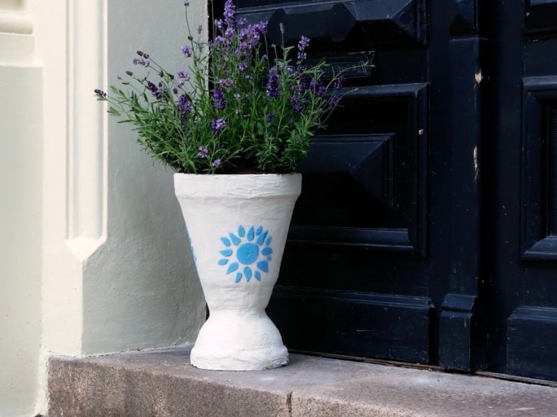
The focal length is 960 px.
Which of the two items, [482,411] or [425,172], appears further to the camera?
[425,172]

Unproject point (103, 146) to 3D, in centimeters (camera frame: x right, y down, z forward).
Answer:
(-49, -17, 268)

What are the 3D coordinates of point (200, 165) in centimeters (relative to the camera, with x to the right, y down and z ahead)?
(-20, -11, 242)

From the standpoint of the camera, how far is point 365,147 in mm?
2580

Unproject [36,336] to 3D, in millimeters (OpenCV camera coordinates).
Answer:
(-689, 364, 2738)

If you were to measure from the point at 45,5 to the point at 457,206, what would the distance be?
1288 millimetres

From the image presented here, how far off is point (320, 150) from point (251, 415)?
0.80 meters

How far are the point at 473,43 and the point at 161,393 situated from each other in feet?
3.85

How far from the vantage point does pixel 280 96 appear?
2395mm

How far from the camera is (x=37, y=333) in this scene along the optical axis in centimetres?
274

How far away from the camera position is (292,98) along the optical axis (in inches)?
93.7

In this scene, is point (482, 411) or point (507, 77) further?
point (507, 77)

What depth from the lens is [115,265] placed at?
8.83ft

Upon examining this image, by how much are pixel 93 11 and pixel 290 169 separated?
0.74 m

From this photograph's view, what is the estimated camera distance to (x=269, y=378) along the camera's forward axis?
7.62ft

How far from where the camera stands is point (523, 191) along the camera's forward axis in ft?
7.72

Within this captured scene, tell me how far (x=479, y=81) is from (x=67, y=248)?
1.20 m

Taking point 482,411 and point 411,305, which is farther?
point 411,305

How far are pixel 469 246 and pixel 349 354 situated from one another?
482 mm

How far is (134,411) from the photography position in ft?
8.18

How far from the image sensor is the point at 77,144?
2.69 metres
